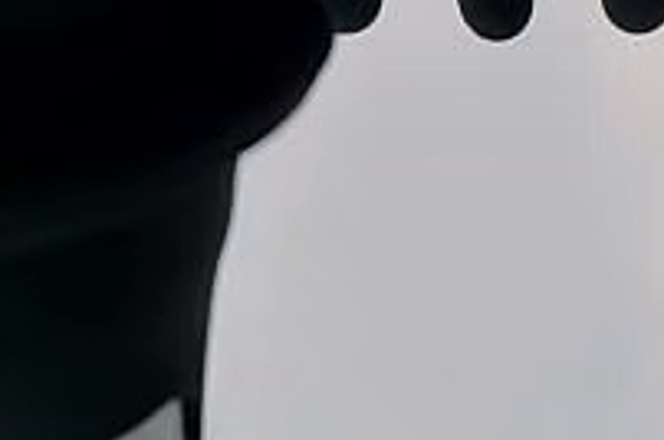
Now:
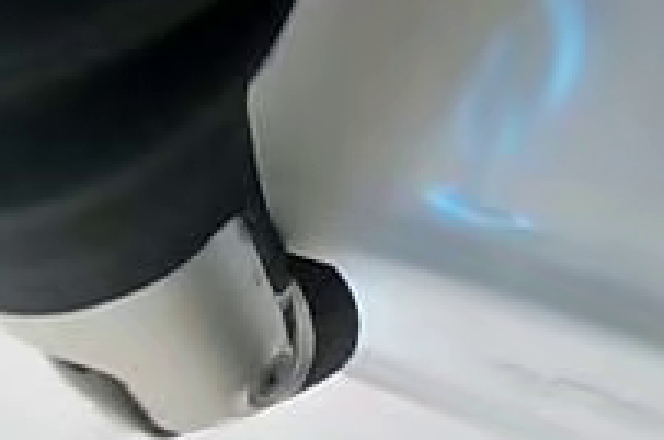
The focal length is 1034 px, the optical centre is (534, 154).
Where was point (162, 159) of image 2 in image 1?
on the gripper
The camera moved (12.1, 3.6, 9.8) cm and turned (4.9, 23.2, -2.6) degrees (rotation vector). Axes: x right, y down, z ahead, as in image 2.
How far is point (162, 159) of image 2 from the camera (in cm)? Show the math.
In image 1: it moves with the camera, so can't triangulate
Estimated depth ~ 6.4 cm
